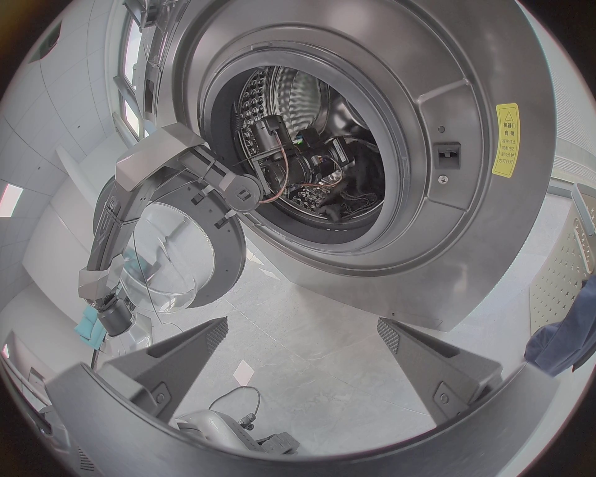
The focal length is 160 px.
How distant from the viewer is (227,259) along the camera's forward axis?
0.410 m

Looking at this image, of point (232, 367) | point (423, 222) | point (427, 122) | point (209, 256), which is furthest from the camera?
point (232, 367)

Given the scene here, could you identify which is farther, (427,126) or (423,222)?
(423,222)

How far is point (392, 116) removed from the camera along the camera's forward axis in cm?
9.1

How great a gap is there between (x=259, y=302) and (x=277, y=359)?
0.273 m

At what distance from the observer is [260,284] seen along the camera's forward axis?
0.775 meters

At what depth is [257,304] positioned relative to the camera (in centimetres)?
69.6

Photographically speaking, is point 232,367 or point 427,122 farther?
point 232,367

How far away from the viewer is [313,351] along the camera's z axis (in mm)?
450

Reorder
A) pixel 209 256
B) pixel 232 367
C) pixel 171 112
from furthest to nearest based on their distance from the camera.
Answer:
pixel 232 367
pixel 209 256
pixel 171 112

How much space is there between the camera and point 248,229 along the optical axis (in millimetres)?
434

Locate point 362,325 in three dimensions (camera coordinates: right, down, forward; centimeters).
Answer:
(19.8, 27.2, 43.9)

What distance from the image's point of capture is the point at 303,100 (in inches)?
14.12

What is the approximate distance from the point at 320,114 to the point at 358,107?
1.123 feet

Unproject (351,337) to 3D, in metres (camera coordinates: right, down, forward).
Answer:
(0.163, 0.304, 0.430)

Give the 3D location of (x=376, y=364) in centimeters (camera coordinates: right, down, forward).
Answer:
(21.5, 34.6, 34.3)

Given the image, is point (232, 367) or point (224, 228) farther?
point (232, 367)

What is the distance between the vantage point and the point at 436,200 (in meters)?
0.119

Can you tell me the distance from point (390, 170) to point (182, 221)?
398 millimetres

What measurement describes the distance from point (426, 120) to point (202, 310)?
115.1 cm

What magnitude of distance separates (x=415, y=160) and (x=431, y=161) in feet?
0.047

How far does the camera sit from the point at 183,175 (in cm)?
28.3

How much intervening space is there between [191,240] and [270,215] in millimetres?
198
